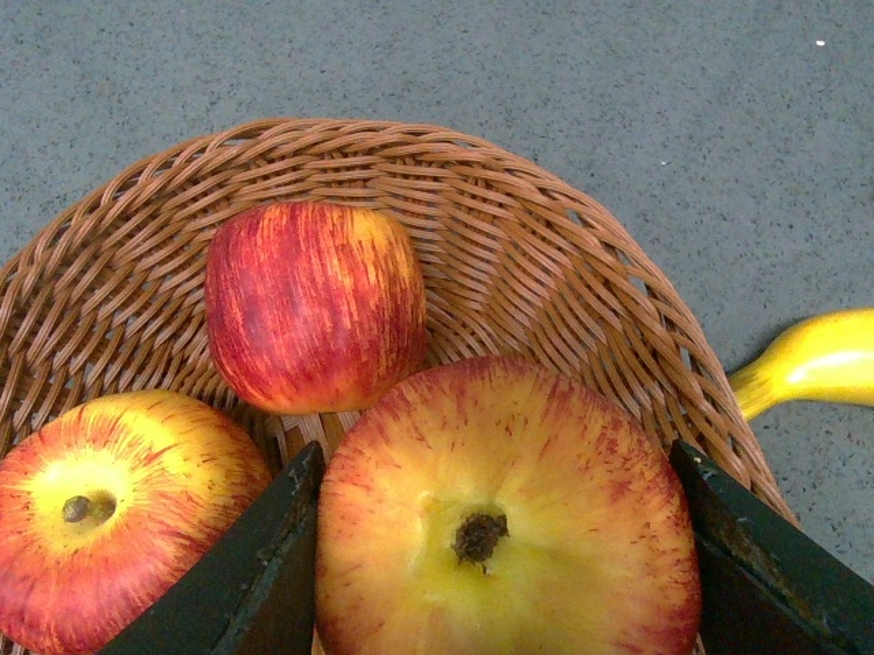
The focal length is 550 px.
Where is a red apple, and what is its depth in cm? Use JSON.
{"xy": [314, 294], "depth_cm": 15.1}
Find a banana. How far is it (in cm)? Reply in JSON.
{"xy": [821, 360], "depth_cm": 20.6}
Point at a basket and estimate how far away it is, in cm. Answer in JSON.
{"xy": [536, 276], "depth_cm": 19.9}
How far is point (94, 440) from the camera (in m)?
0.145
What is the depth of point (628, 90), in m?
0.298
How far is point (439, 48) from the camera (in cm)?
30.9
